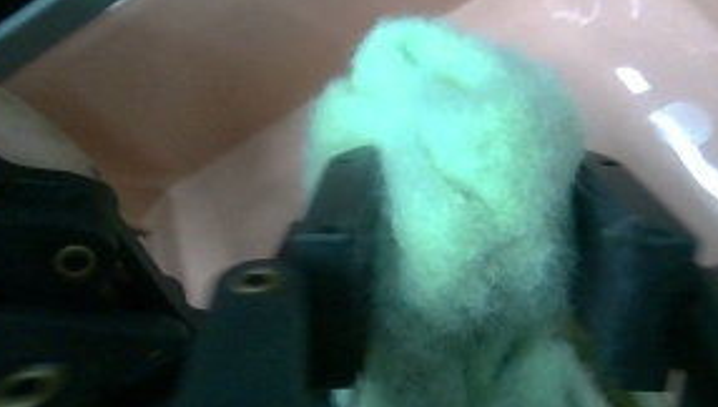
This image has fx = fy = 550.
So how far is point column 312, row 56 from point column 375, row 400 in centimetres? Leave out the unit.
14.0
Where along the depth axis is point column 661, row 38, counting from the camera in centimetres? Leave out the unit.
16.6
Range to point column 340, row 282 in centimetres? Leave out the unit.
7.4
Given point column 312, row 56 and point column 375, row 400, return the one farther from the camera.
point column 312, row 56
